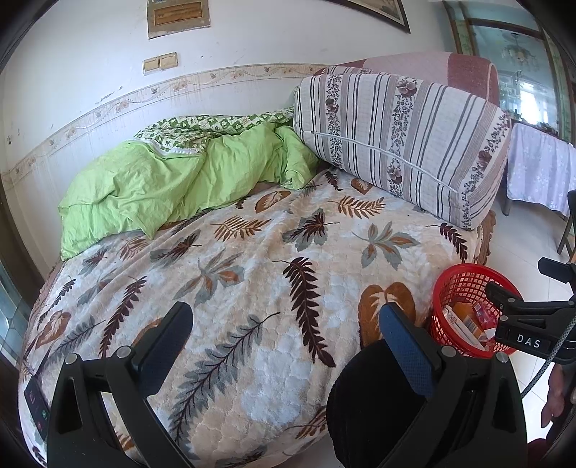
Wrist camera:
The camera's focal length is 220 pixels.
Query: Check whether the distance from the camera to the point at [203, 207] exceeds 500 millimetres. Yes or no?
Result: Yes
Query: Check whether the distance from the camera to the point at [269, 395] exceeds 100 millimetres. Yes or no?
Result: Yes
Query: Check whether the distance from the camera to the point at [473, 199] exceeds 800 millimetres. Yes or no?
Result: No
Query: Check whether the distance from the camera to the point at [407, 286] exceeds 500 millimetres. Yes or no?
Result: No
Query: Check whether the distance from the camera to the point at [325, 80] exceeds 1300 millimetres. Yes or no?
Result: No
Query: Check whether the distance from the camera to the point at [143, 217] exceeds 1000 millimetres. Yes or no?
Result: No
